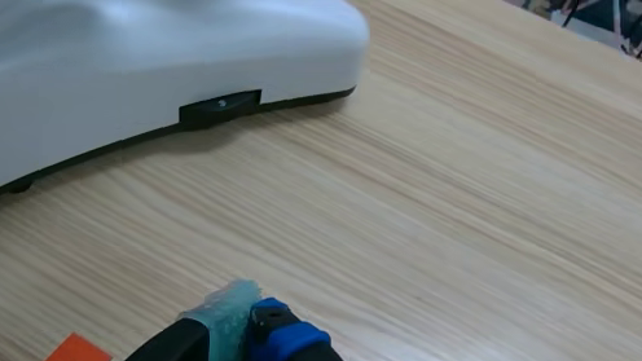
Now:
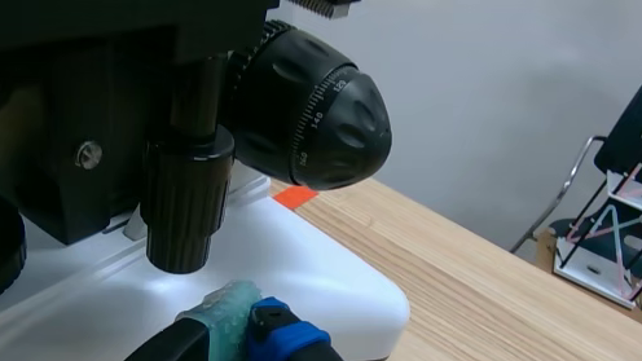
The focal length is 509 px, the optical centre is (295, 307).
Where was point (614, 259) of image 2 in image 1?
[611, 27]
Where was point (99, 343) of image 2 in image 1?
[56, 62]
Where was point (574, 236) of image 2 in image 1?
[567, 8]
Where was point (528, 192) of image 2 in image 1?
out of view
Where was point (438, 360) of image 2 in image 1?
[407, 95]
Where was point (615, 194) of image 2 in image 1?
out of view
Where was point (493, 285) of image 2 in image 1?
[465, 24]
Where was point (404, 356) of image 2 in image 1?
[373, 94]
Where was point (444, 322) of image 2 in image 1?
[413, 62]
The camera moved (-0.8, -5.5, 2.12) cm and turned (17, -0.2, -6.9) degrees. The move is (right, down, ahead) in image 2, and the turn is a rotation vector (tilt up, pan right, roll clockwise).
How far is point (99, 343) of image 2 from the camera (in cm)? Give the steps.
Same point in image 1: (56, 62)
Lens distortion: small
Without the rotation = (56, 62) rotated by (-17, 0.2, 6.9) degrees = (100, 206)
Shift in y = 206 - 343 = -137 px
Pixels from centre = 206 - 307 = -101 px
Depth = (focal length * move down - pixels from centre * move ahead) / shift = (509 * (-5.5) - (-101) * 2.12) / (-137) = (-2799.5 - (-214.12)) / (-137) = -2585.38 / (-137) = 18.9 cm
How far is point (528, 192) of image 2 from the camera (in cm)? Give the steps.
Same point in image 1: out of view, so can't triangulate
Depth ~ 120.2 cm
